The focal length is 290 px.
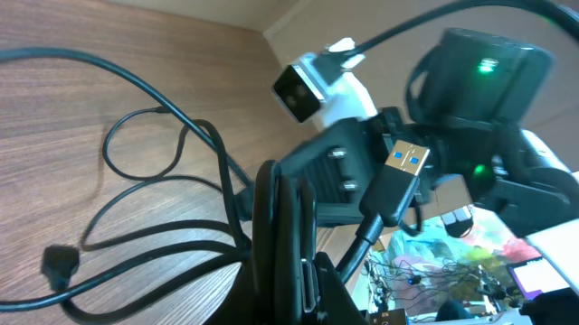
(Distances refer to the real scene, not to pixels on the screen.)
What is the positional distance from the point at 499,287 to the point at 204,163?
7.706ft

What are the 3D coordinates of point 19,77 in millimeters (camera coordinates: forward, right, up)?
(367, -341, 109)

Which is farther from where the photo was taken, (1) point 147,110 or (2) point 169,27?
(2) point 169,27

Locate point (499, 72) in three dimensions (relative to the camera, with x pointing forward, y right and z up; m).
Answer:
(0.192, 0.139, 0.060)

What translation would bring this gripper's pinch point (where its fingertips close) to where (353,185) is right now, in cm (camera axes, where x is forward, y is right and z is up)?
(8.5, 4.0, 2.0)

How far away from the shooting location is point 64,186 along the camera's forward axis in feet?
1.16

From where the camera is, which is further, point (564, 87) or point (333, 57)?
point (564, 87)

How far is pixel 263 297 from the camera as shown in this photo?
64 mm

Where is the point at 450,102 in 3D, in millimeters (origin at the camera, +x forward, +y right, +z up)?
(210, 115, 44)

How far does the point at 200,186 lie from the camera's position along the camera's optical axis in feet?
1.68

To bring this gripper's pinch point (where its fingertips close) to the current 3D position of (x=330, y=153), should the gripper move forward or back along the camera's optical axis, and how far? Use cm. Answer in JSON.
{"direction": "forward", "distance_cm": 8.7}

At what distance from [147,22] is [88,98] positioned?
24.4 centimetres

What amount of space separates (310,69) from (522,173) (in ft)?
0.56

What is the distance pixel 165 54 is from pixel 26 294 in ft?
1.48

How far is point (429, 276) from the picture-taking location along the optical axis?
2383 mm

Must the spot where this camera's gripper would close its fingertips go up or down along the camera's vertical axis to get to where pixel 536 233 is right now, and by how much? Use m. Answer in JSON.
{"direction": "down", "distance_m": 0.021}

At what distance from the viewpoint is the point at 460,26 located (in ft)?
2.38

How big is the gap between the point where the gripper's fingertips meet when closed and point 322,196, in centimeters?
8.9

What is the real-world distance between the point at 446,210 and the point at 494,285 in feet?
5.55

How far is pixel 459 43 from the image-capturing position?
0.626 ft

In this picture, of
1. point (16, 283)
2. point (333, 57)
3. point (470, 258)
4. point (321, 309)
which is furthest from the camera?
point (470, 258)

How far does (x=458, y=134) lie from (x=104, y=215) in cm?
40.9

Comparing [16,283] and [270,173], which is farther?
[16,283]

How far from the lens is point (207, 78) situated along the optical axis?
65.0cm

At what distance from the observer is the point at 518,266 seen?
2.05 m

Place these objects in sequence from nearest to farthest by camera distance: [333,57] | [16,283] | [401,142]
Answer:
[401,142], [333,57], [16,283]

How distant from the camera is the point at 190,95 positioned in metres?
0.59
